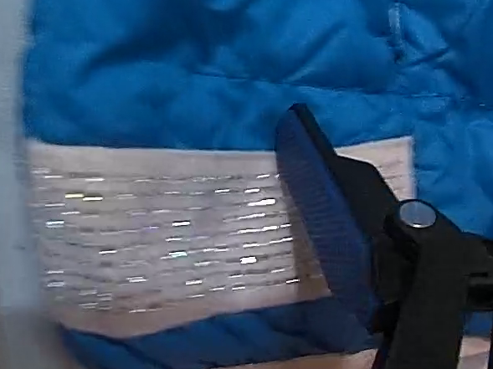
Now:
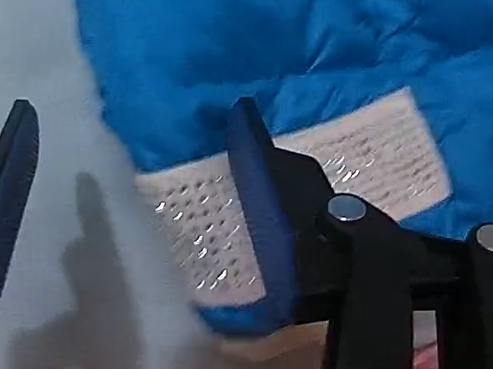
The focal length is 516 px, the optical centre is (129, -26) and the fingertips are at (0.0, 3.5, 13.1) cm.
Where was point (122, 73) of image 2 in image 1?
[67, 7]
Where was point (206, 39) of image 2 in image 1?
out of view
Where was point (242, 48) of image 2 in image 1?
[220, 26]
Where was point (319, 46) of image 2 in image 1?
[315, 52]
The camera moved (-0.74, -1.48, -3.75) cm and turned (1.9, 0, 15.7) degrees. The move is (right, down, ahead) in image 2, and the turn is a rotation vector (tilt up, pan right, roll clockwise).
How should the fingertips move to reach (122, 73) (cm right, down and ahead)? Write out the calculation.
Same point in image 1: (67, 7)
Lens distortion: small
Without the rotation = (67, 7) rotated by (-1.9, 0, -15.7) degrees = (80, 40)
Parallax in x = 80 − 122 = -42 px
Pixels from centre = 80 − 129 = -49 px
Depth = (focal length × move right − pixels from centre × move ahead) ÷ parallax = (516 × (-0.74) − (-49) × (-3.75)) ÷ (-42) = (-381.84 − 183.75) ÷ (-42) = -565.59 ÷ (-42) = 13.5 cm
Right of the camera = (x − centre x) × depth ÷ focal length = (122 − 129) × 13.5 ÷ 516 = -0.2 cm
Down from the camera = (y − centre y) × depth ÷ focal length = (73 − (-26)) × 13.5 ÷ 516 = 2.6 cm
Offset = (right, down, depth) − fingertips = (-0.2, 2.6, 13.5) − (0.0, 3.5, 13.1) = (-0.2, -0.9, 0.4) cm
Would closing now pinch that exact spot? maybe
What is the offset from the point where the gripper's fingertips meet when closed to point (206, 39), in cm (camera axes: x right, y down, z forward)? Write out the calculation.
Same point in image 1: out of view, so can't triangulate
Depth by eye ≈ 14.9 cm
Right of the camera = (x − centre x) × depth ÷ focal length = (206 − 129) × 14.9 ÷ 516 = 2.2 cm
Down from the camera = (y − centre y) × depth ÷ focal length = (39 − (-26)) × 14.9 ÷ 516 = 1.9 cm
Offset = (right, down, depth) − fingertips = (2.2, 1.9, 14.9) − (0.0, 3.5, 13.1) = (2.2, -1.6, 1.8) cm
Would closing now pinch that exact spot? no
